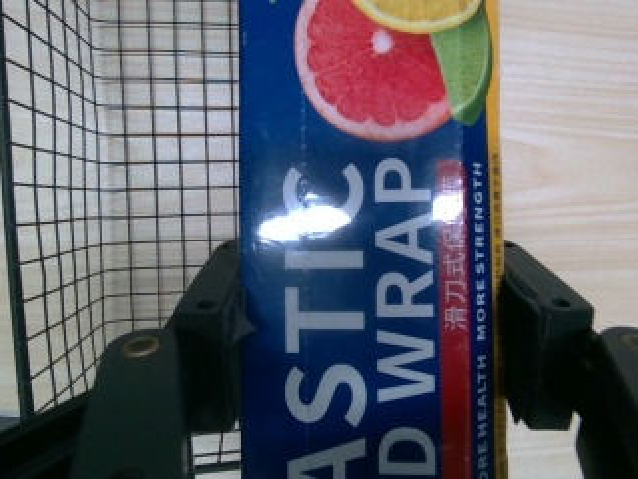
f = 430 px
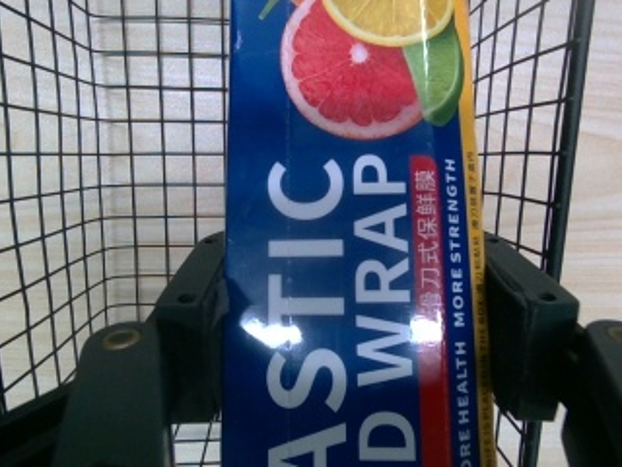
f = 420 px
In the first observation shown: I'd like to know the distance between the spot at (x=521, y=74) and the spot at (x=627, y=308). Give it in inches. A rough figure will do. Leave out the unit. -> 6
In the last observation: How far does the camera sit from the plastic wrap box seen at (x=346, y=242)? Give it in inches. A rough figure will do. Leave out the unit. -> 3
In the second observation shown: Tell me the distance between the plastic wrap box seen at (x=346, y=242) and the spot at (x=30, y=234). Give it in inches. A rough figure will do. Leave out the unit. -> 6
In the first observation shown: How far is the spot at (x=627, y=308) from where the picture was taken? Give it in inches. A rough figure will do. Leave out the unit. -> 10
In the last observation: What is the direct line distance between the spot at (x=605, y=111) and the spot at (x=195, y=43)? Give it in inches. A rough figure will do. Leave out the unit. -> 7
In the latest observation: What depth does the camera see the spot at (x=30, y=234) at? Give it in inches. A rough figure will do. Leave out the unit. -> 7
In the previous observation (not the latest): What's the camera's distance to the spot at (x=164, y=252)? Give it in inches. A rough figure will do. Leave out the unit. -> 8
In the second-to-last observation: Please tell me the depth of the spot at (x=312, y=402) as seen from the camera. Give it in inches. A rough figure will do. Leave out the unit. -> 3
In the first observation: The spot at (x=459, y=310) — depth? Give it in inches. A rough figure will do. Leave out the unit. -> 3
